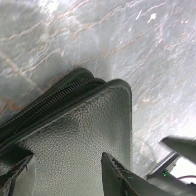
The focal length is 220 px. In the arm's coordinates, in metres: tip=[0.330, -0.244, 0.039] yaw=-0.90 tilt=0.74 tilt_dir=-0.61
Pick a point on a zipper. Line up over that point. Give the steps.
Zipper: pixel (44, 105)
Going straight down, the gripper lands at: (57, 148)
Error right in the picture ≈ 0.001 m
Error up in the picture ≈ 0.030 m
Picture right, in the arm's axes = (cos(yaw), sin(yaw)) = (cos(-0.90), sin(-0.90)) = (0.622, -0.783)
Picture up, in the arm's axes = (-sin(yaw), cos(yaw)) = (0.783, 0.622)
Move = error right × picture right + error up × picture up = 0.001 × (0.622, -0.783) + 0.030 × (0.783, 0.622) = (0.024, 0.018) m
New position = tip + move = (0.330, -0.244) + (0.024, 0.018) = (0.354, -0.226) m
Length of the move = √(0.024² + 0.018²) = 0.030 m
Lined up already (within 0.02 m)? 0.030 ≥ 0.02, so no
